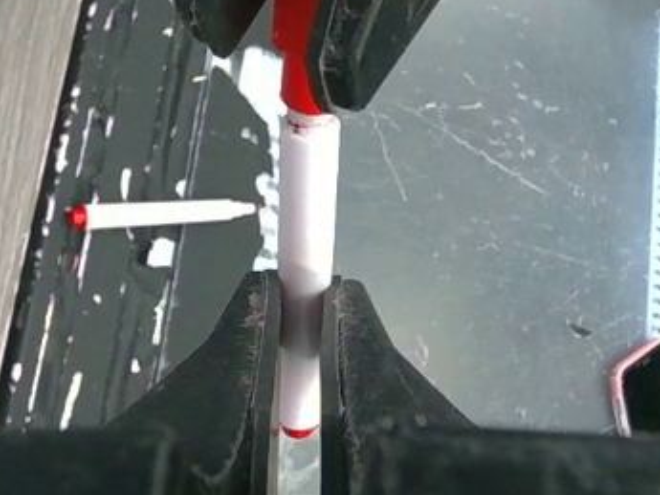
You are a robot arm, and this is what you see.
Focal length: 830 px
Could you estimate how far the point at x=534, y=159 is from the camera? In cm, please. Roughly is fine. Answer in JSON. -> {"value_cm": 54}
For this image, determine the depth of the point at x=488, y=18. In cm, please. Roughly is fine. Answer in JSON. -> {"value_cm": 51}
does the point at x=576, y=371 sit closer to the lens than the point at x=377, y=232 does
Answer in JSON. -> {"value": false}
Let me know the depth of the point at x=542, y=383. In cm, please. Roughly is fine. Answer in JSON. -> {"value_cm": 53}
